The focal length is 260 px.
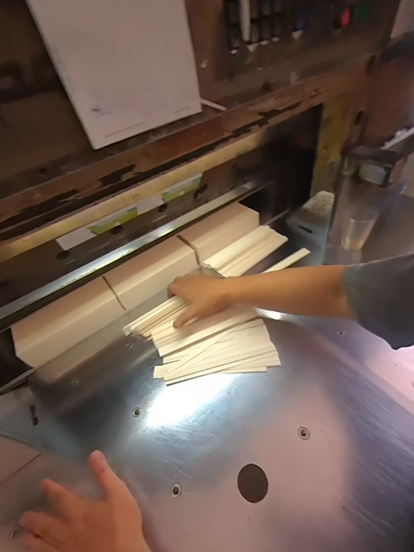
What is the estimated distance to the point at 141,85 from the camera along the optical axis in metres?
0.238

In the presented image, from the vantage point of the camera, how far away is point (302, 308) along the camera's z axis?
444 mm

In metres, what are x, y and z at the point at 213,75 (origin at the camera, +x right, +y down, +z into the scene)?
(0.008, -0.221, 0.282)

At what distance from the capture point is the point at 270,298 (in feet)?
1.536

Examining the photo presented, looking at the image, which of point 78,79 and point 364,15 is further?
point 364,15

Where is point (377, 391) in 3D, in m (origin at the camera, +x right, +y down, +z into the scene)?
(0.273, 0.185, 0.408)

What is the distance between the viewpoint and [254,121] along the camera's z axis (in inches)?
15.50

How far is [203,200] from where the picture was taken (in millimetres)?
570

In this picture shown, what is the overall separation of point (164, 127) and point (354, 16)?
315mm

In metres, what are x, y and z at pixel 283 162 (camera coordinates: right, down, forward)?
(0.203, -0.299, 0.675)

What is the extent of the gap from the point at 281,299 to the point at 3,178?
0.411m

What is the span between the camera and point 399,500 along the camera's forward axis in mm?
319

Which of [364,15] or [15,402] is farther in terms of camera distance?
[15,402]

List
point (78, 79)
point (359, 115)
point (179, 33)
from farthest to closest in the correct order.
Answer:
point (359, 115) → point (179, 33) → point (78, 79)

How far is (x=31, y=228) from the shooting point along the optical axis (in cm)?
29.6

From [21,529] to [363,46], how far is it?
859 mm

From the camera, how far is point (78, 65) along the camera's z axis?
0.206 meters

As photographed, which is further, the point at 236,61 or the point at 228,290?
the point at 228,290

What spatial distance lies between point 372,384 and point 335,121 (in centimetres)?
51.6

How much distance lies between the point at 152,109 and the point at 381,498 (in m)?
0.531

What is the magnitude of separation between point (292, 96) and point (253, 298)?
0.339 meters

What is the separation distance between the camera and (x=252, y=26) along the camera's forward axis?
10.77 inches

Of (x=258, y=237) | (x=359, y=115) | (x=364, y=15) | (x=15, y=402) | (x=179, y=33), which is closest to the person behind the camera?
(x=179, y=33)
